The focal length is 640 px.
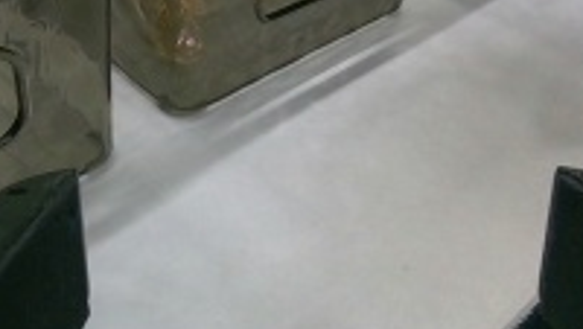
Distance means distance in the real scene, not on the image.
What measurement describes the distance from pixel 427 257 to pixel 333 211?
1.35 inches

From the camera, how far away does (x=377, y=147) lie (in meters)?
0.246

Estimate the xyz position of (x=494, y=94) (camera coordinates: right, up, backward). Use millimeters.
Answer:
(89, 31, -284)

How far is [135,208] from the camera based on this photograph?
203mm

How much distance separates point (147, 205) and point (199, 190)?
1.9 centimetres

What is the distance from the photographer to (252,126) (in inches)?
9.49

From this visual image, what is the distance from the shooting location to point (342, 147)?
0.242 m

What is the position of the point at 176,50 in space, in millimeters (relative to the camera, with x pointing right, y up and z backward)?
(-40, 39, -218)

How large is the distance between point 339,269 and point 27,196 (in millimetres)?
128

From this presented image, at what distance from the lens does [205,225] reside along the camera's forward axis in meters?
0.203

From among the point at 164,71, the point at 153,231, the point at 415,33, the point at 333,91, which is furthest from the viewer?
the point at 415,33

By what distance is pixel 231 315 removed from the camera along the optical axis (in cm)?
18.1

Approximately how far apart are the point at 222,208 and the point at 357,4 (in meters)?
0.125

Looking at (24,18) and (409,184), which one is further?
(409,184)

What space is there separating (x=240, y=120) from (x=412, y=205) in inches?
2.81

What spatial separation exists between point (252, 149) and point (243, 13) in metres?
0.049

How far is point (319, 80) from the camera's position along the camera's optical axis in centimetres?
27.0

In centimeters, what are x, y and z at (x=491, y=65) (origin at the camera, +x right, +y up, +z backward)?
(9.4, 4.7, -30.3)

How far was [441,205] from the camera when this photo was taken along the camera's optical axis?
228 mm

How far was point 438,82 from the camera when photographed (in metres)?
0.284

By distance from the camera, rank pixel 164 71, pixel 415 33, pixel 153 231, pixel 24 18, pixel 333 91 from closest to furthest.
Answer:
pixel 24 18
pixel 153 231
pixel 164 71
pixel 333 91
pixel 415 33

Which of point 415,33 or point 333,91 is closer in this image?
point 333,91

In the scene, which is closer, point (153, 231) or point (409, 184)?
point (153, 231)
